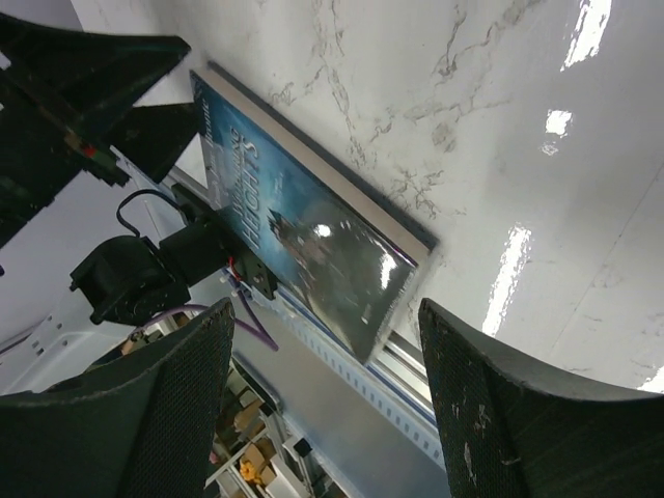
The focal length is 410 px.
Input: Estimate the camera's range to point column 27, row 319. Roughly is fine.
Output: 679 mm
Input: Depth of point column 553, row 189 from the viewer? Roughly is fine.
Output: 157 mm
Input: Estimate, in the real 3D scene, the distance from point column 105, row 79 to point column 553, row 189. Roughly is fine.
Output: 242 mm
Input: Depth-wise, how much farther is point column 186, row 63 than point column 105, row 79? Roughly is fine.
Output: 98 mm
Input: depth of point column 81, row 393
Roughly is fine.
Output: 68 mm
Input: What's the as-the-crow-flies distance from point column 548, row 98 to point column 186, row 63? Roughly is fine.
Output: 290 mm
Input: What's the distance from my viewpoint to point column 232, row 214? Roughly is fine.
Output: 371 mm
